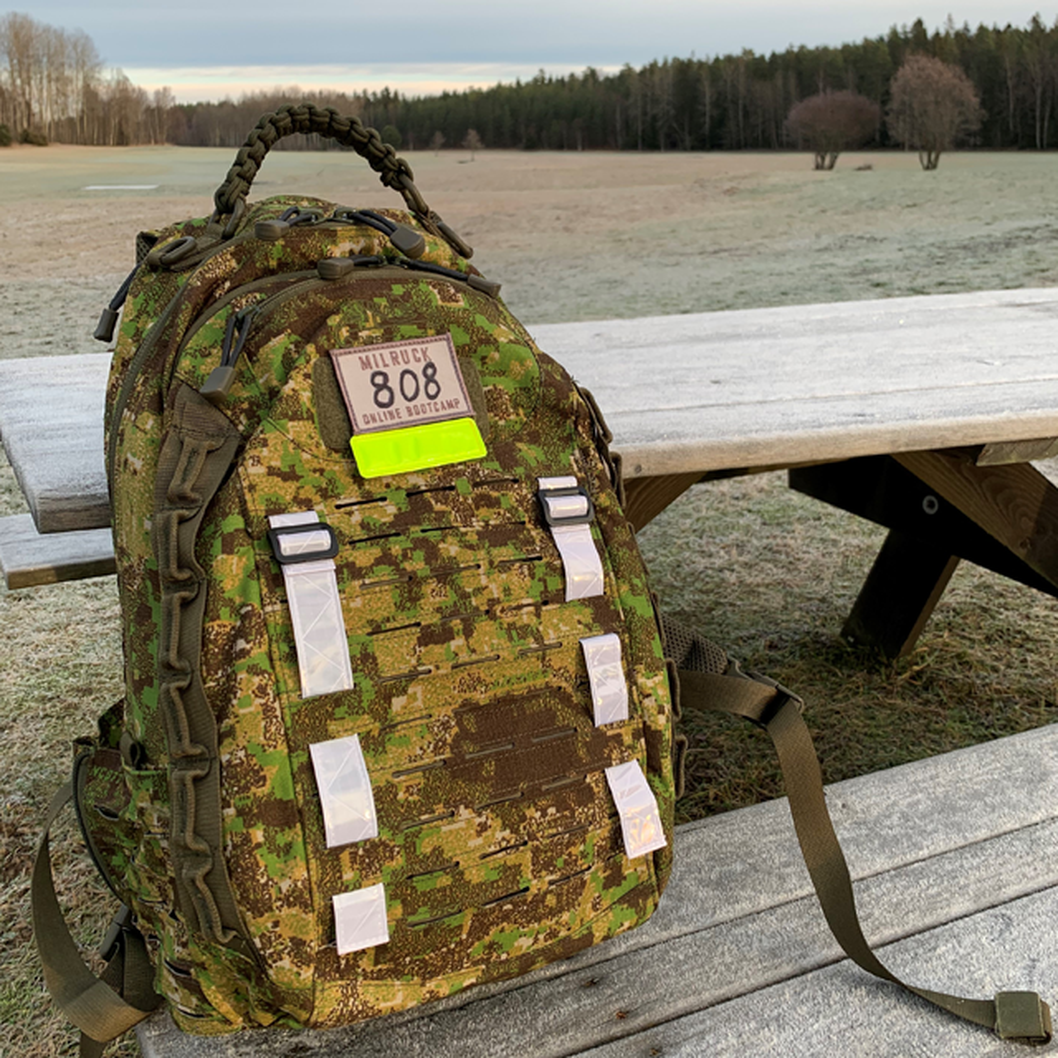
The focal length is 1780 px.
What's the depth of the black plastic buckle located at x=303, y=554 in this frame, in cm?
101.2
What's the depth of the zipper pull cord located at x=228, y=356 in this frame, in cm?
103.7
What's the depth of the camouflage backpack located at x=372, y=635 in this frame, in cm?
102.7
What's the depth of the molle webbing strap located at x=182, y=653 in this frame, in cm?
99.3
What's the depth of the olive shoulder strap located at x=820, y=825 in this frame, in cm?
114.6
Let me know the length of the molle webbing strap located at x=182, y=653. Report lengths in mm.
307
